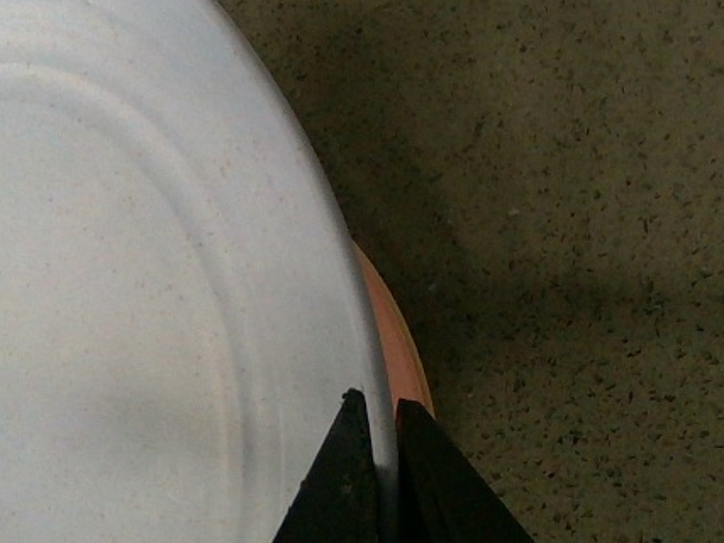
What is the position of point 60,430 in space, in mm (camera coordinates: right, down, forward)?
(-62, 33, 134)

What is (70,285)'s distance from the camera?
13.3 cm

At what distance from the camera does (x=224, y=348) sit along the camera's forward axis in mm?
123

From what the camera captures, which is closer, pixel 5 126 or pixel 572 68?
pixel 5 126

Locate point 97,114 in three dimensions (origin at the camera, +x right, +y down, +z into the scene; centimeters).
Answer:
(-5.3, -3.2, 13.1)

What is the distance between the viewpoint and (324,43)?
9.83 inches

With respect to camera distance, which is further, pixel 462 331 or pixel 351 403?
pixel 462 331

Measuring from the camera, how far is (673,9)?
0.215m

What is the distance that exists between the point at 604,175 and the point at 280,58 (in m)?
0.124

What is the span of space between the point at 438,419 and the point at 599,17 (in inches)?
5.42

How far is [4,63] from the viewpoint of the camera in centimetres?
14.0

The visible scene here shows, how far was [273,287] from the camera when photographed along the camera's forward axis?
11.5 cm

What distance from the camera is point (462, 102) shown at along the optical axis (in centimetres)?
22.8

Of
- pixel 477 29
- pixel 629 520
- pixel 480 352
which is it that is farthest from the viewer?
pixel 477 29

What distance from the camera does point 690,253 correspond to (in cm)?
19.8

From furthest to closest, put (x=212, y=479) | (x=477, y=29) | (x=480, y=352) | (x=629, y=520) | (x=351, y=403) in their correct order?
(x=477, y=29)
(x=480, y=352)
(x=629, y=520)
(x=212, y=479)
(x=351, y=403)

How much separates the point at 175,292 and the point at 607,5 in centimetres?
17.4

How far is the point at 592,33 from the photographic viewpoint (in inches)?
8.71

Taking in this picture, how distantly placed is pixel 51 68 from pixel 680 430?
181mm

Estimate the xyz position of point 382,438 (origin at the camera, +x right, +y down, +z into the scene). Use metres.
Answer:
(0.003, 0.022, 0.088)

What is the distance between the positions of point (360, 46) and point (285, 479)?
0.175 metres

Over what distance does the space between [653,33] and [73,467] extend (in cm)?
20.5

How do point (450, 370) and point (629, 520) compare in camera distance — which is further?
point (450, 370)
